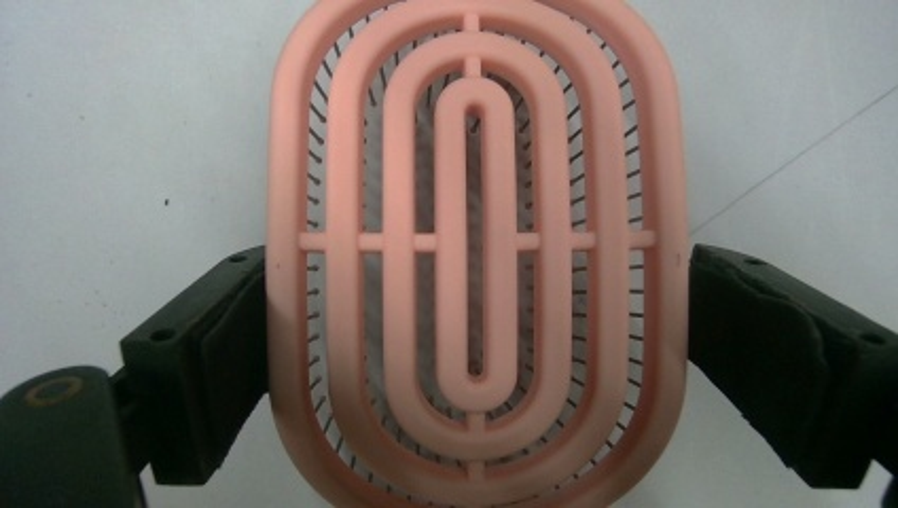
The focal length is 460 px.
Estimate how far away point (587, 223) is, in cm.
7.8
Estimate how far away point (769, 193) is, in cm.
12.1
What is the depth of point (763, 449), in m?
0.119
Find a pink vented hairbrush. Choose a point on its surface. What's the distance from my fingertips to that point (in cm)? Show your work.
Where the fingertips would meet: at (484, 280), depth ≈ 11.2 cm
Pink vented hairbrush: at (483, 140), depth ≈ 7.6 cm
Ahead = object depth − fingertip depth = 7.6 − 11.2 = -3.6 cm
Right of the fingertips ≈ -0.3 cm
Down from the fingertips ≈ -2.5 cm
Straight-line distance = √(ahead² + right² + down²) = √((-3.6)² + (-0.3)² + (-2.5)²) = 4.4 cm
